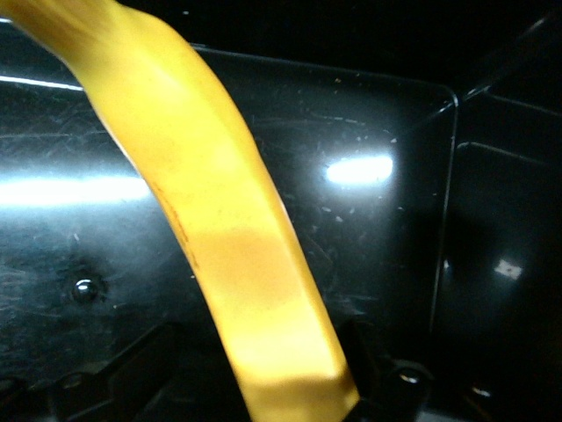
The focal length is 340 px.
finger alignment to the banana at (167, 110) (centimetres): left by 2.3, then up by 9.8
